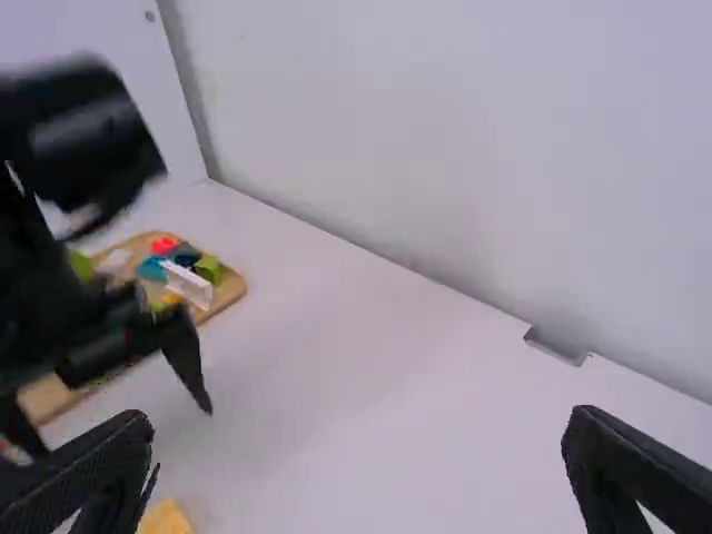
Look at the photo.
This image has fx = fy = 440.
Which is farther out, the spot at column 678, row 144 or the spot at column 415, row 39? Reply in plain English. Looks like the spot at column 415, row 39.
Which is farther out, the spot at column 166, row 108 or the spot at column 59, row 275? Reply in plain English. Looks like the spot at column 166, row 108.
Which is farther out, the spot at column 476, row 483 or the spot at column 267, row 367? Reply in plain English. Looks like the spot at column 267, row 367.
